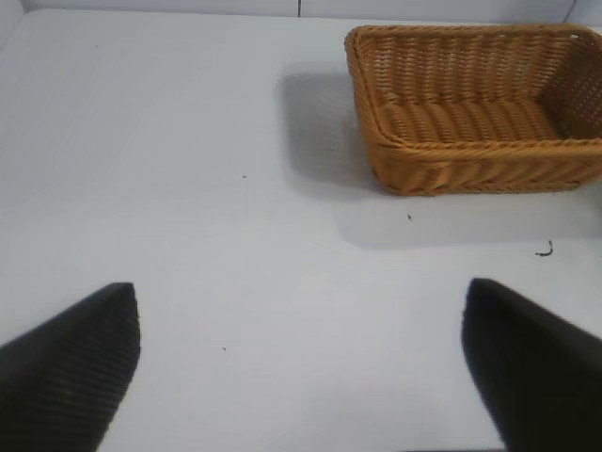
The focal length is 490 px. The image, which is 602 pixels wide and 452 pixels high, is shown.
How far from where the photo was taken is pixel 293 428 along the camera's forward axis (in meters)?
0.342

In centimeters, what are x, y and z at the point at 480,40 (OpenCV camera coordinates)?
(18.6, -18.7, 52.7)

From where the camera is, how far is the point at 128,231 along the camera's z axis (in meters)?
0.438

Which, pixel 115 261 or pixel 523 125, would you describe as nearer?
pixel 115 261

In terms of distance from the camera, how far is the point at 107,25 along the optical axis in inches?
25.14

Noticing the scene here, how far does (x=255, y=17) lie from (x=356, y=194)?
33.9cm

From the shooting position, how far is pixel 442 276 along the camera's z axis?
16.80 inches

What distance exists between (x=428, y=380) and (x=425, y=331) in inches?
1.56

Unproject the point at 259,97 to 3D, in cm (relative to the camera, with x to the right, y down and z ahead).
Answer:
(-5.6, -13.5, 56.6)

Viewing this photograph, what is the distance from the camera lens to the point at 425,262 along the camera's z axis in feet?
1.426

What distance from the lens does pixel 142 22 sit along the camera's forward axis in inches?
25.55

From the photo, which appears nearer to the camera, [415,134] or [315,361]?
[315,361]

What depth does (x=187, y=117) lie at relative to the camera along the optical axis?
1.758 ft

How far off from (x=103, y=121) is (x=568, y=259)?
484mm

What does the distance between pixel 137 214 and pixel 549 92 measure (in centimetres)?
46.7

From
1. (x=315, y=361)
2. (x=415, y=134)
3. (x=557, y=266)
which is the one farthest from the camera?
(x=415, y=134)

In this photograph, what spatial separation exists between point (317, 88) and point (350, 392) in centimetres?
36.1

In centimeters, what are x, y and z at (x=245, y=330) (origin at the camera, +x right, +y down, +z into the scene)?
(-4.8, 9.2, 38.5)

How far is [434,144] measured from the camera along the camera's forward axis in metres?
0.406

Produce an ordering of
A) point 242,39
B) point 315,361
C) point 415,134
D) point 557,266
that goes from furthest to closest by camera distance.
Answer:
point 242,39 > point 415,134 > point 557,266 > point 315,361

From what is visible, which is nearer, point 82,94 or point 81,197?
point 81,197

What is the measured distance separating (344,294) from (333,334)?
1.49 inches

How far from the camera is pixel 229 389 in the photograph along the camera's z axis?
357 millimetres
